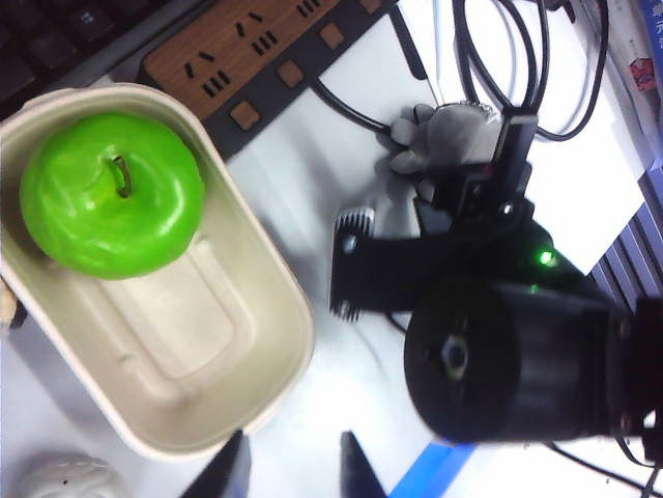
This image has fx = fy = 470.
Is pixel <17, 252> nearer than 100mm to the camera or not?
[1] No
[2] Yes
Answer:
[1] No
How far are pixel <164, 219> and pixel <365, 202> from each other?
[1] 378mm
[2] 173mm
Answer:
[2] 173mm
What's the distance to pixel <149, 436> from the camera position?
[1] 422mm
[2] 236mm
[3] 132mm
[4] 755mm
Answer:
[2] 236mm
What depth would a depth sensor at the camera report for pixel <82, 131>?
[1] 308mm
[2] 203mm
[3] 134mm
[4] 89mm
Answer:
[2] 203mm
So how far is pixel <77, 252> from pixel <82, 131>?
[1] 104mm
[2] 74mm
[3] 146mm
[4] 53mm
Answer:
[4] 53mm
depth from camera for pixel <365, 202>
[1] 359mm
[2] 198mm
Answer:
[1] 359mm
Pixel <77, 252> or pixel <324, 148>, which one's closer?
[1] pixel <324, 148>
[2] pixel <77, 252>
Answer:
[2] pixel <77, 252>
